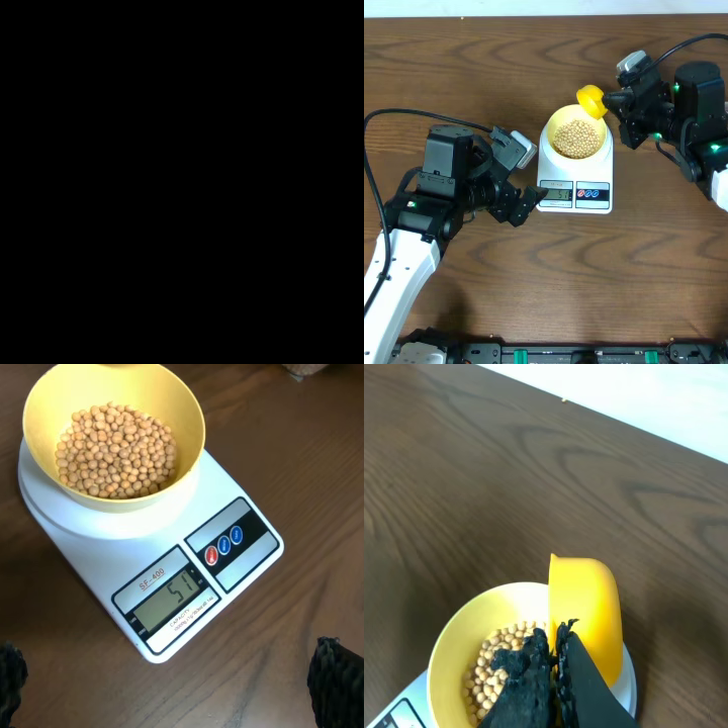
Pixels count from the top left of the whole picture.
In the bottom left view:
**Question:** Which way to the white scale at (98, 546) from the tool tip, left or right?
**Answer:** The white scale at (98, 546)? left.

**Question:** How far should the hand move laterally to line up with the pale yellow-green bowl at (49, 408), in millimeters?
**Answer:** Close to 85 millimeters left.

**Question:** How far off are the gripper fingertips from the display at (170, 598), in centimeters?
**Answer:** approx 15.5 centimeters

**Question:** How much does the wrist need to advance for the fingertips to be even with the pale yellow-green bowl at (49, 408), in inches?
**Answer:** 7.0 inches along the approach axis.

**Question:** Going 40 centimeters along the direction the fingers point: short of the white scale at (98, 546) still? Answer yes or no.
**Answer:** no

